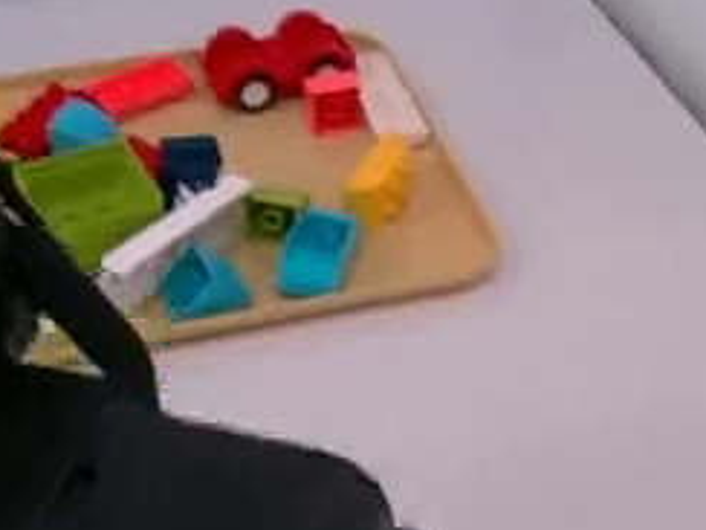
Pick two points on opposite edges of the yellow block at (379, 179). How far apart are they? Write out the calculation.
Real size: about 5.1 cm
Opposite edges: (379, 137), (379, 221)
Apparent size = 221 - 137 = 84 px
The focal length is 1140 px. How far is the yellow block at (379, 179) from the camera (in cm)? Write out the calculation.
Distance = focal length * real size / apparent size = 1140 * 5.1 / 84 = 69.2 cm
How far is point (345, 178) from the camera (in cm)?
68.6
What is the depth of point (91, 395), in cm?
19.8
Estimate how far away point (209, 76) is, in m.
0.725
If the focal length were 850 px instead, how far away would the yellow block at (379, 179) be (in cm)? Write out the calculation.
Distance = focal length * real size / apparent size = 850 * 5.1 / 84 = 51.6 cm
